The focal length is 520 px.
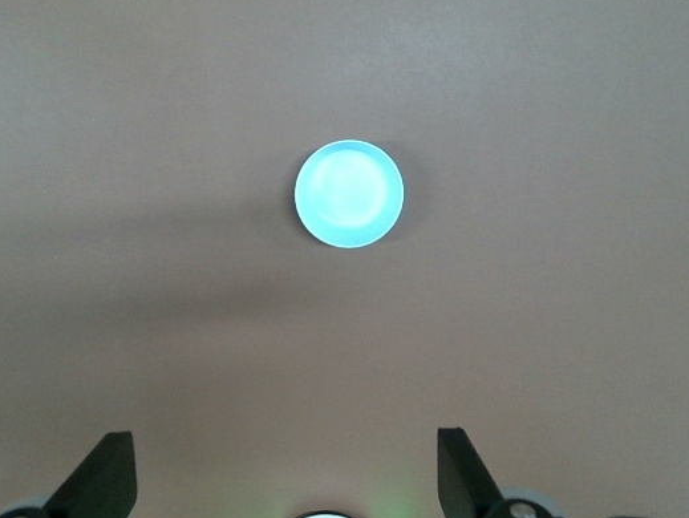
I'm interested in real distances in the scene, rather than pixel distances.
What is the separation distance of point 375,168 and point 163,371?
1.241 feet

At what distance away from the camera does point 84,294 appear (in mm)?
636

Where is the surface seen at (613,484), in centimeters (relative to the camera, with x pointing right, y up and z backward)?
(36.8, -30.8, -71.9)

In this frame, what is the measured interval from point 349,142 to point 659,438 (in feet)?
1.86

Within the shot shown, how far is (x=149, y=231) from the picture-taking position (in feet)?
2.02

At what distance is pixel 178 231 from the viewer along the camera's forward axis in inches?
24.25

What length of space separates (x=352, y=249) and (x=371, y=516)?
39.1 centimetres

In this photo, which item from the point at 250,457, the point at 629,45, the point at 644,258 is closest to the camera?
the point at 629,45

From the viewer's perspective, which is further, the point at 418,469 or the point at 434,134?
the point at 418,469

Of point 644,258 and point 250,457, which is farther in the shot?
point 250,457

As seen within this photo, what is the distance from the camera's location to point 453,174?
0.60 meters

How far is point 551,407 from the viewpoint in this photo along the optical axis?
68.6cm

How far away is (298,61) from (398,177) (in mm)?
171

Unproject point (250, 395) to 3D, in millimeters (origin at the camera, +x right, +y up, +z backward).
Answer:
(-125, -180, -677)

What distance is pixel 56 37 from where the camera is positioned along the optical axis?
1.815 ft

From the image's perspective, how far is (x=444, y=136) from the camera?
0.59m

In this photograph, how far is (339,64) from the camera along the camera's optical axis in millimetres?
567

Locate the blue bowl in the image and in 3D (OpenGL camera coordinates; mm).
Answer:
[348, 194], at (4, 76, -603)
